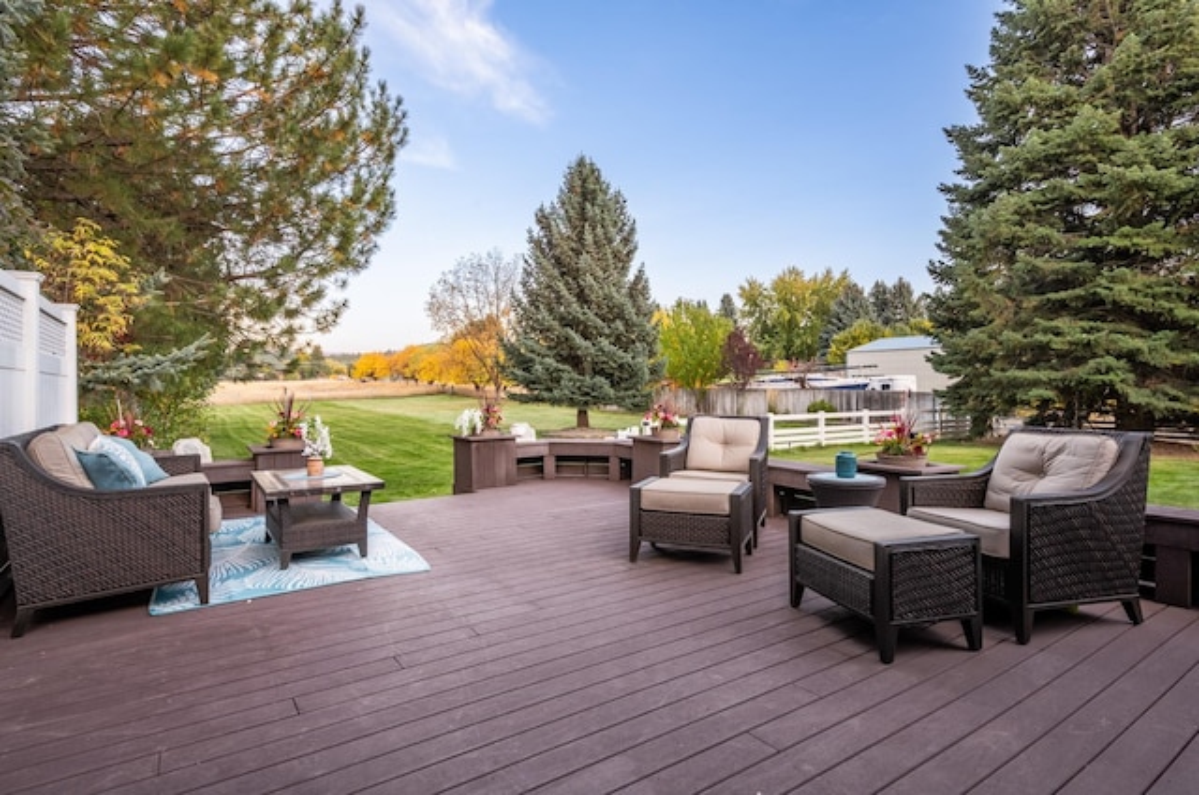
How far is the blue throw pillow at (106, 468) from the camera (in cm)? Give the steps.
Opposite edges: (75, 451), (145, 485)
True span ≈ 39.4 cm
Apparent span = √((145 − 75)² + (485 − 451)²) = 78 px
Focal length ≈ 610 px
Distance from the camera = focal length × true span ÷ apparent span = 610 × 39.4 ÷ 78 = 308.1 cm
